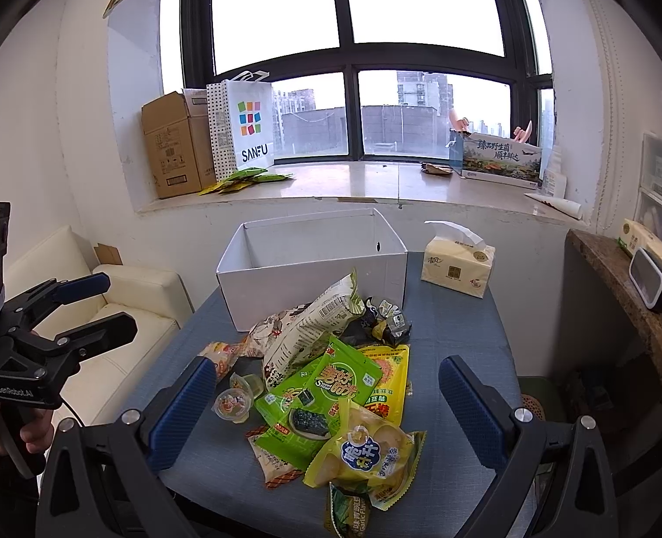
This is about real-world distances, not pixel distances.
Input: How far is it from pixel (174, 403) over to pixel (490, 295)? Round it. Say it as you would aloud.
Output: fifty-four centimetres
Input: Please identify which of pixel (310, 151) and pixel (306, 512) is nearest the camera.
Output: pixel (306, 512)
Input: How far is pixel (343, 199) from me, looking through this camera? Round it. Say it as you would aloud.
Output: sixty-two centimetres
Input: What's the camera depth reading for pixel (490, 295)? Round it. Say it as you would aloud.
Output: forty-seven centimetres
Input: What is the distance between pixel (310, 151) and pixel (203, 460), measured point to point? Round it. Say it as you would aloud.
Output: one hundred nineteen centimetres
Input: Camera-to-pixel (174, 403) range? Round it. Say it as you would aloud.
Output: seven centimetres
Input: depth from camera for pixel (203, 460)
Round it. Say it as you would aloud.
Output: twenty-four centimetres
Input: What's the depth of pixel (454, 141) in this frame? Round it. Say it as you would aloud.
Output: eighty-two centimetres
